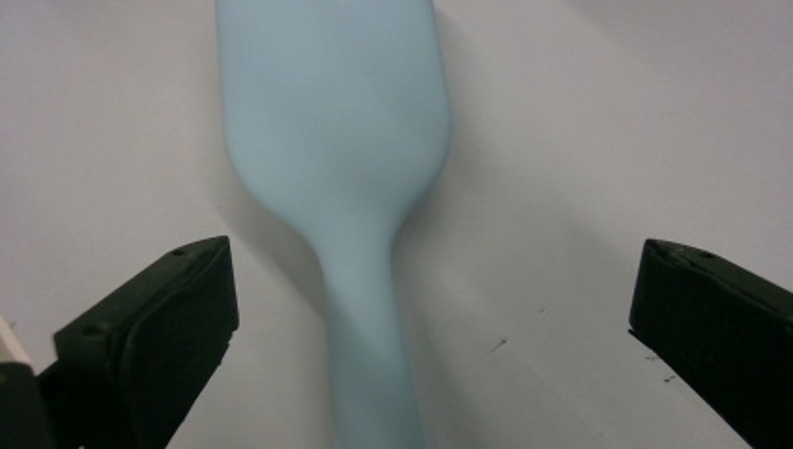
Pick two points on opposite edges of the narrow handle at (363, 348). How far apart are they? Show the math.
True size ≈ 2.2 cm
Edge pixels: (329, 352), (403, 345)
Size in the image = √((403 − 329)² + (352 − 345)²) = 74 px
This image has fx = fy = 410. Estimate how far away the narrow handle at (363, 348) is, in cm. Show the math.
Depth = focal length × true size / size in the image = 410 × 2.2 / 74 = 12.2 cm
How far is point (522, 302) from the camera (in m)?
0.14
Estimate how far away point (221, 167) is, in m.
0.16
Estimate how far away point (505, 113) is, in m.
0.17
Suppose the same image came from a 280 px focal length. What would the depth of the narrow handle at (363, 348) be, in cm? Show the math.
Depth = focal length × true size / size in the image = 280 × 2.2 / 74 = 8.3 cm
